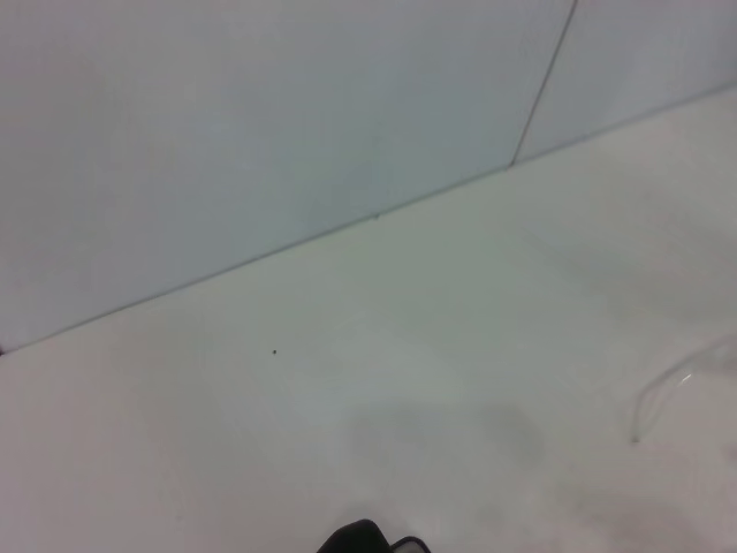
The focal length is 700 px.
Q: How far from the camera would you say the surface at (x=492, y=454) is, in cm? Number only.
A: 37.7
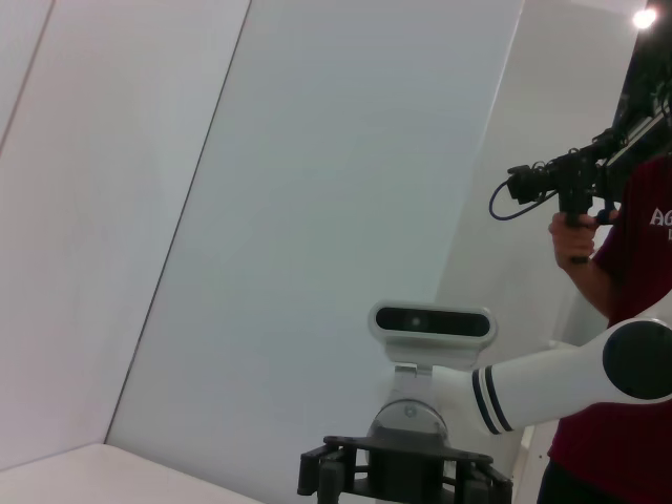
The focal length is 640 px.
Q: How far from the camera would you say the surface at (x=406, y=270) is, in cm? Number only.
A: 88.7
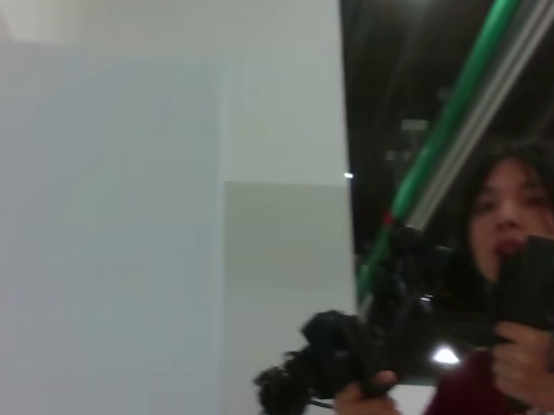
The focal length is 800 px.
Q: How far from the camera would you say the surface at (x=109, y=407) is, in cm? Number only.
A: 77.9
